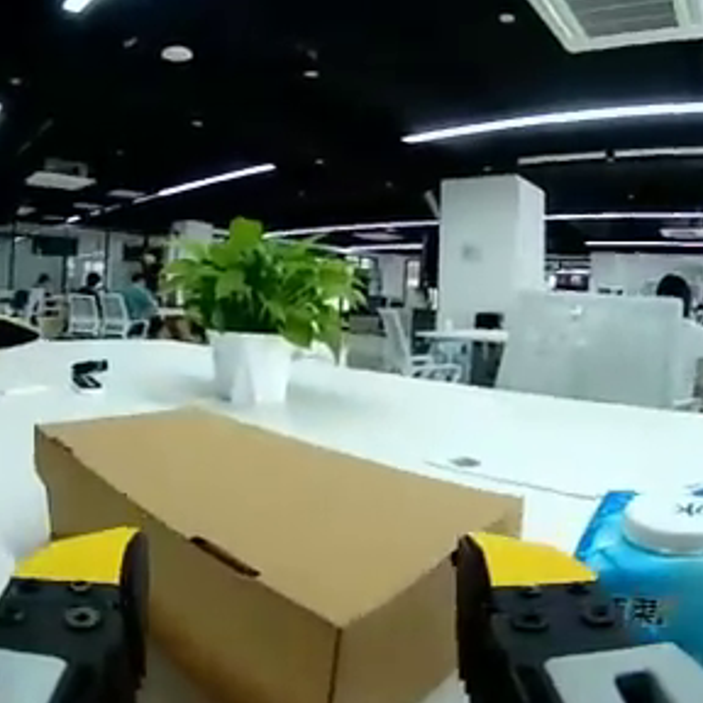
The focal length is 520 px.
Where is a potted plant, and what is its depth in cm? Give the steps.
Location: (269, 296)
Endpoints: (208, 334), (350, 265)
Apparent size = √((350 − 208)² + (334 − 265)²) = 158 px
Real size ≈ 28.7 cm
Distance = focal length × real size ÷ apparent size = 520 × 28.7 ÷ 158 = 94.5 cm
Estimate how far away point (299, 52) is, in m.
3.154
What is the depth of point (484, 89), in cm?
335.1
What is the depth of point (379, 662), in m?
0.155
